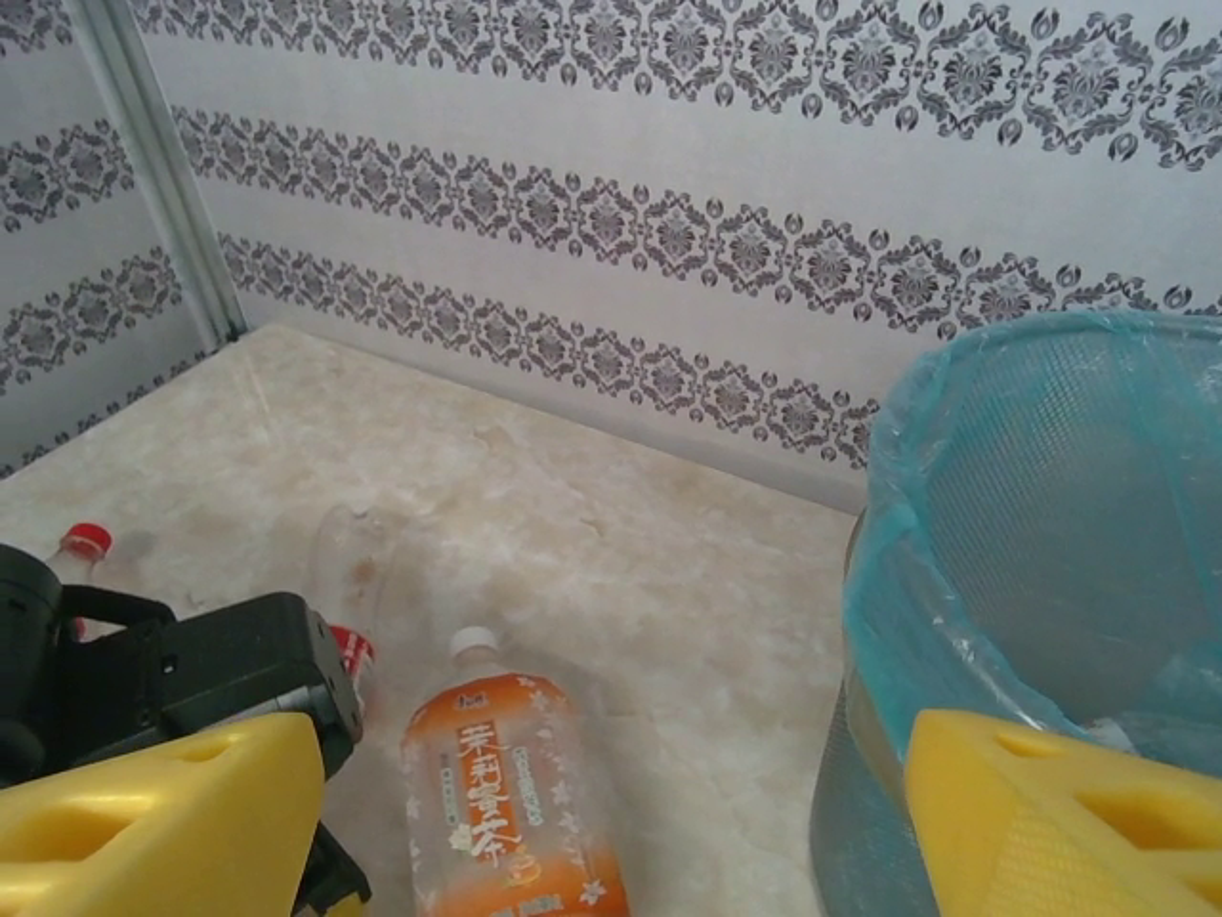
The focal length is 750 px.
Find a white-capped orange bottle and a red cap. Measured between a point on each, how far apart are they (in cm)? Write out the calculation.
White-capped orange bottle: at (510, 835), depth ≈ 36.1 cm
Red cap: at (86, 533), depth ≈ 56.7 cm
Offset across the image ≈ 37.4 cm
Depth offset = 56.7 − 36.1 = 20.6 cm
Straight-line distance = √(offset across the image² + depth offset²) = √(37.4² + 20.6²) = 42.7 cm
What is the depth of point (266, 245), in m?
0.810
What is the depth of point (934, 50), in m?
0.431
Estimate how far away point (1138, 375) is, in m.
0.332
